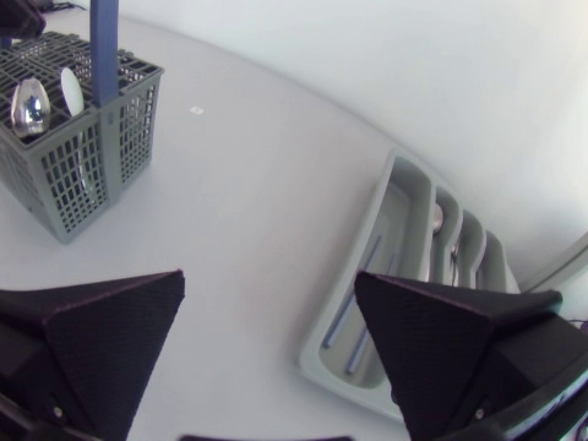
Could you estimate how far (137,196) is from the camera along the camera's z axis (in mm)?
256

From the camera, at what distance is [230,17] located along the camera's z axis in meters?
0.50

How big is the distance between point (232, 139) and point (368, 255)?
0.24 m

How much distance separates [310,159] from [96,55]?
12.69 inches

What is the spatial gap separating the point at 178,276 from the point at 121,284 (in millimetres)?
34

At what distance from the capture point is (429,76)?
1.562ft

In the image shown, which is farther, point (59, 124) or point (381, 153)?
point (381, 153)

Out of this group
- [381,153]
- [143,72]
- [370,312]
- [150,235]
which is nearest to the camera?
[370,312]

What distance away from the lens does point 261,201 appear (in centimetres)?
32.0

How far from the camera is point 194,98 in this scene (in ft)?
1.28

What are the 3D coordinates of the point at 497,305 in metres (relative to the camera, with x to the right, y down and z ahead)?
(0.045, 0.019, 0.047)

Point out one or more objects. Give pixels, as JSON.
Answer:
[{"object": "tray", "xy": [384, 195]}]

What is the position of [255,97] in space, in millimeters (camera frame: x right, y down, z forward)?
(-67, -220, 461)

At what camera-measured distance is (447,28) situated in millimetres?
391

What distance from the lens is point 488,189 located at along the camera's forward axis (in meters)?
0.59

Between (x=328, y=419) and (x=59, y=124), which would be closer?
(x=59, y=124)

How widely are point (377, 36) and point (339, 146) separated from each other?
0.26 m

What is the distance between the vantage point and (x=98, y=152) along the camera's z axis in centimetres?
17.8
